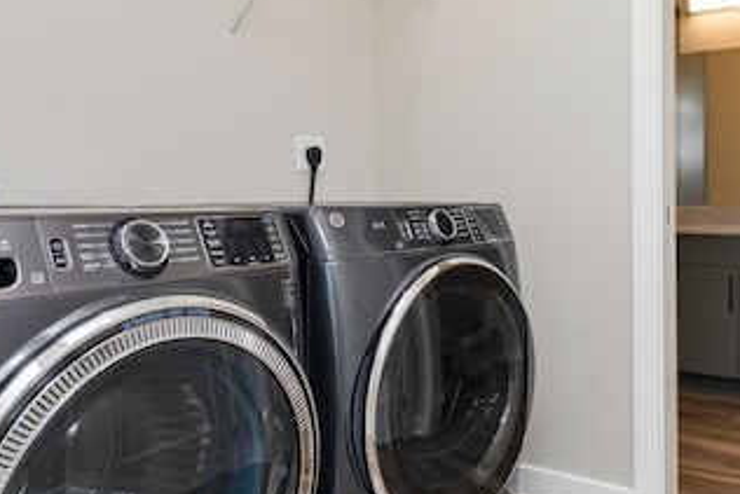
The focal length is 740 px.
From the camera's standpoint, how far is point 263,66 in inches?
89.0

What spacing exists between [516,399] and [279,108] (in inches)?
45.2

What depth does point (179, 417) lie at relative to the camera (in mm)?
1175

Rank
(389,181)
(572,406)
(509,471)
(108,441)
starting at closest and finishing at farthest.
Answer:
(108,441)
(509,471)
(572,406)
(389,181)

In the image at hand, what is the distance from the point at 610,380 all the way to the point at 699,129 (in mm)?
2264

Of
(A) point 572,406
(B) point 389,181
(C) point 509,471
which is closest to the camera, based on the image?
(C) point 509,471

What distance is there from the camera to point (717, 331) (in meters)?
3.34

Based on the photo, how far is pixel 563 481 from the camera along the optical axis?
2.21 metres

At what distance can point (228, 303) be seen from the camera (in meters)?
1.18

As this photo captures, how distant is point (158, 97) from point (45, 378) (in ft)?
3.90

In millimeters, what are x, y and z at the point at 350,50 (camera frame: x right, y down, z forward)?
(-61, -683, 2536)

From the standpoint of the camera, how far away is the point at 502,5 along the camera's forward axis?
88.6 inches

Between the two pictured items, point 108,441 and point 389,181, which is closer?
point 108,441

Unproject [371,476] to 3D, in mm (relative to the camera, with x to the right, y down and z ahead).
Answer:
(9, 428, 1421)

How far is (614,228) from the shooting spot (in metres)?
2.05

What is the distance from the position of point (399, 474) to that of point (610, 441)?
0.90 metres

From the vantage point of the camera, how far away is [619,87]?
2002 mm

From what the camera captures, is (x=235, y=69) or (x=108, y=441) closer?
(x=108, y=441)

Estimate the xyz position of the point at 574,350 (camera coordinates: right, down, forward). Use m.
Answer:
(0.62, 0.31, 2.17)

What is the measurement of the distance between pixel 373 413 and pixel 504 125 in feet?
3.90

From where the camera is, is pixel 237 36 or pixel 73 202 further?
pixel 237 36

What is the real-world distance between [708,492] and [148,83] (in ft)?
6.78

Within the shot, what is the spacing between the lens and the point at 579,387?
216cm
